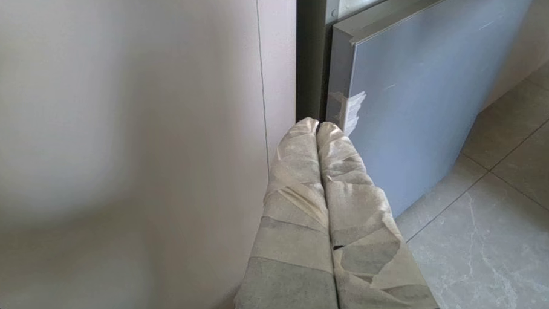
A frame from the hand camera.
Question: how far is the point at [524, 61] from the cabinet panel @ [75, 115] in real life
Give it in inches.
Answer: 60.4 inches

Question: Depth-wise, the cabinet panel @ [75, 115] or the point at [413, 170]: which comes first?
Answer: The cabinet panel @ [75, 115]

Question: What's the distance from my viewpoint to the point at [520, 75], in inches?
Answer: 58.8 inches

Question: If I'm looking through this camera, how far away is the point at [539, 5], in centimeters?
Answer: 117.8 centimeters

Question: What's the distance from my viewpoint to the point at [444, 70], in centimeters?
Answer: 78.8 centimeters

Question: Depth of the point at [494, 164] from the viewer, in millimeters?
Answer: 1398 millimeters

